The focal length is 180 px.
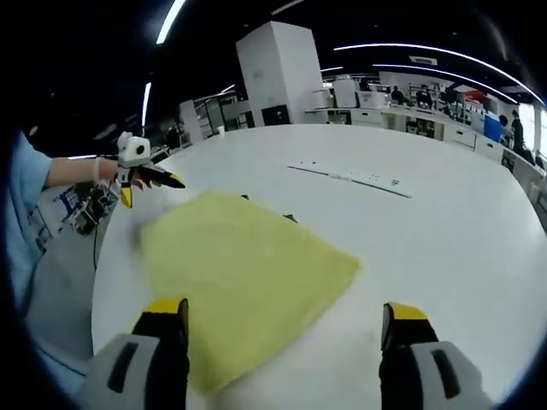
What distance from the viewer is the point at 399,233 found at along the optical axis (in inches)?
7.86

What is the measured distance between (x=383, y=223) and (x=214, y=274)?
0.230 m

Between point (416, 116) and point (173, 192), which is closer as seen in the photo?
point (173, 192)

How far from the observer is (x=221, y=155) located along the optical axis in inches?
28.02

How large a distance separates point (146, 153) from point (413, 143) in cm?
82.7

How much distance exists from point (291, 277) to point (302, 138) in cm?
64.9

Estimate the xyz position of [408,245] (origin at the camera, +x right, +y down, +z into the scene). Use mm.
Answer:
(154, 34, 181)

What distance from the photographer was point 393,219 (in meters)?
0.223

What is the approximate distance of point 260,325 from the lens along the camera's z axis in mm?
140

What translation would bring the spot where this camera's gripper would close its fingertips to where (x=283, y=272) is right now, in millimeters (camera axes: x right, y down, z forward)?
(-10, 2, 59)

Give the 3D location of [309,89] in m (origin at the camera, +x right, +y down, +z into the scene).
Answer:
(0.423, -1.991, 2.251)

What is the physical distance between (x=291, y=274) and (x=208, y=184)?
15.02 inches

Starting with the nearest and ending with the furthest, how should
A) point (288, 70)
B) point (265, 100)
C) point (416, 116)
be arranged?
point (416, 116) < point (288, 70) < point (265, 100)

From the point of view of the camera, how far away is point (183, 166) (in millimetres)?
747

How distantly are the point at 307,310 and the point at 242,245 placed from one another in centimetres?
12.5

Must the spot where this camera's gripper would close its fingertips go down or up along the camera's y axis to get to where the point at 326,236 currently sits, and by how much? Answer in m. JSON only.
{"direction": "up", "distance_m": 0.032}

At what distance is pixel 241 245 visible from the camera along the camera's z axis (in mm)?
234

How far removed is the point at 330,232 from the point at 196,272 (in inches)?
7.17

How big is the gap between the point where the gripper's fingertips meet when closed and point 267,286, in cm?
5.5

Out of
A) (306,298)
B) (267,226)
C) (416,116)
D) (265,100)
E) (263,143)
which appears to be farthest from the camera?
(265,100)

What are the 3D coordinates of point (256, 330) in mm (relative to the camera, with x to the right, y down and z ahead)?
(-23, 100, 137)

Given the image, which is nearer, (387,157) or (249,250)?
(249,250)

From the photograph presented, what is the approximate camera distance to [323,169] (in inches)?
15.44

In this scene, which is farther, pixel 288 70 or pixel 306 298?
pixel 288 70

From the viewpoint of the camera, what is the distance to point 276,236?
9.33 inches

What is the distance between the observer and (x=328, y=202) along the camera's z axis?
0.941ft

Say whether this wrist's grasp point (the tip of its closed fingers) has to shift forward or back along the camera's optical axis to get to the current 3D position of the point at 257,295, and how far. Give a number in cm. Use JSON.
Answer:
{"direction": "forward", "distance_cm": 4.0}
